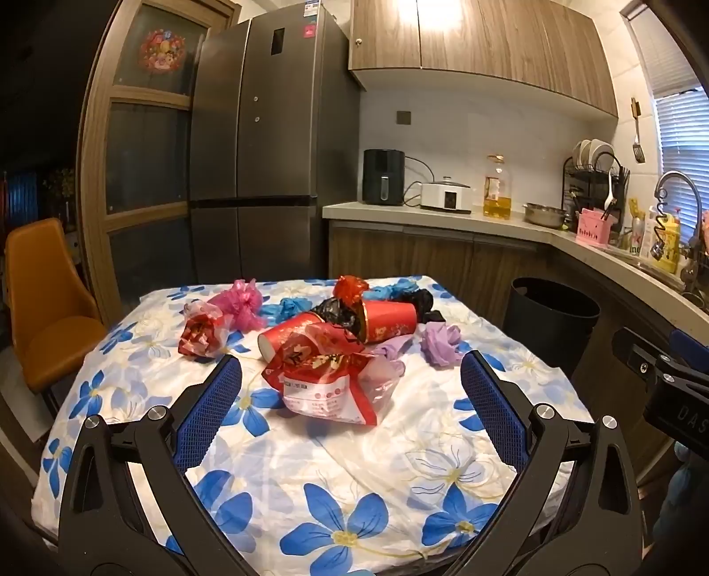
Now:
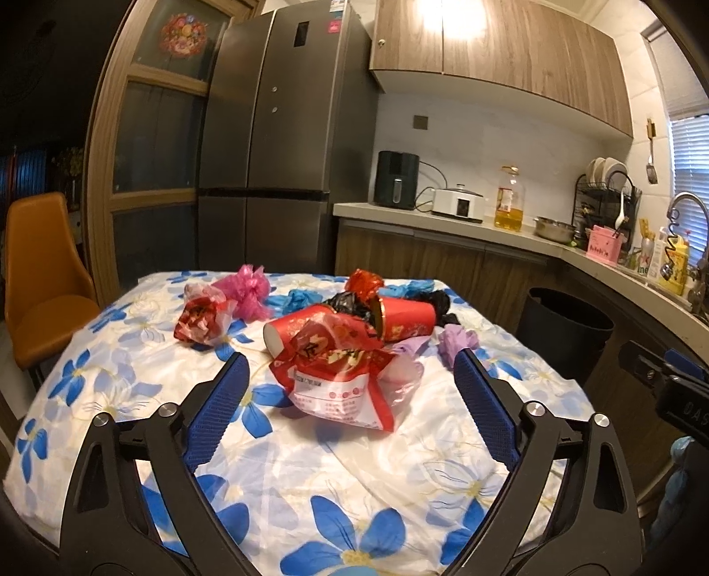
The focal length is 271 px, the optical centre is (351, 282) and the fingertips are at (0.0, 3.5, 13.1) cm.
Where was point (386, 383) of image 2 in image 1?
[367, 383]
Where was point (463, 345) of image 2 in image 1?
[443, 342]
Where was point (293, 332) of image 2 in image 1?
[282, 342]
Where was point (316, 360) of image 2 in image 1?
[302, 366]
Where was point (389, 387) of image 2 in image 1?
[369, 386]
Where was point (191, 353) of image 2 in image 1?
[195, 366]
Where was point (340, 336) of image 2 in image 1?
[323, 343]
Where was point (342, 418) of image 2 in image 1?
[327, 415]
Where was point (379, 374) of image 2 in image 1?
[359, 375]
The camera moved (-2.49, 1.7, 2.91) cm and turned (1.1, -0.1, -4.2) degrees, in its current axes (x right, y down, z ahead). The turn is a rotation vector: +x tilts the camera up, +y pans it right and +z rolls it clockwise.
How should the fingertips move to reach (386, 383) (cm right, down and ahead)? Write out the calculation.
Same point in image 1: (367, 383)
Lens distortion: too large to triangulate
Estimated depth ≈ 24.6 cm
Right of the camera ≈ 3.4 cm
Down from the camera ≈ 9.8 cm
From the fingertips = (right, down, depth) - fingertips = (3.4, 9.8, 24.6) - (0.0, 3.5, 13.1) = (3.4, 6.3, 11.5) cm
Would closing now pinch that exact spot? no
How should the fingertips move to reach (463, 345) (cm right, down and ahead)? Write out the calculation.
Same point in image 1: (443, 342)
Lens distortion: too large to triangulate
Estimated depth ≈ 33.8 cm
Right of the camera ≈ 15.1 cm
Down from the camera ≈ 8.5 cm
From the fingertips = (right, down, depth) - fingertips = (15.1, 8.5, 33.8) - (0.0, 3.5, 13.1) = (15.1, 5.0, 20.7) cm
Would closing now pinch that exact spot? no
